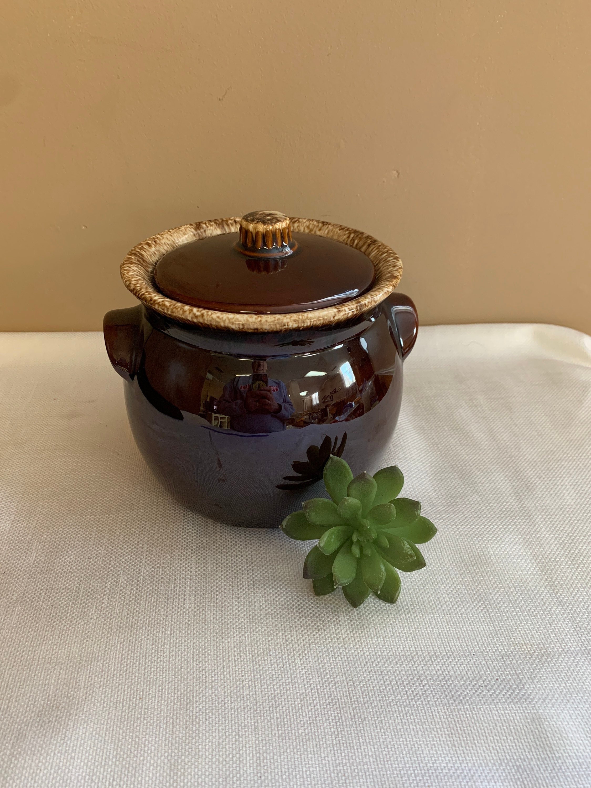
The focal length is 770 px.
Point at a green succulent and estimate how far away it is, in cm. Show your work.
Position in the image: (360, 534)
Edge pixels: (341, 459), (362, 604)
Apparent size = sqrt((362 - 341)^2 + (604 - 459)^2) = 147 px
Actual size: about 8.3 cm
Distance = focal length * actual size / apparent size = 770 * 8.3 / 147 = 43.5 cm
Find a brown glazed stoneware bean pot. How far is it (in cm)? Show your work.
Position in the image: (260, 360)
Edge pixels: (177, 499), (338, 225)
Apparent size = sqrt((338 - 177)^2 + (499 - 225)^2) = 318 px
Actual size: about 18.3 cm
Distance = focal length * actual size / apparent size = 770 * 18.3 / 318 = 44.3 cm
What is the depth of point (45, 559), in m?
0.480
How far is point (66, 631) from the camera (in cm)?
43.7
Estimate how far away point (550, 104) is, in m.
0.599
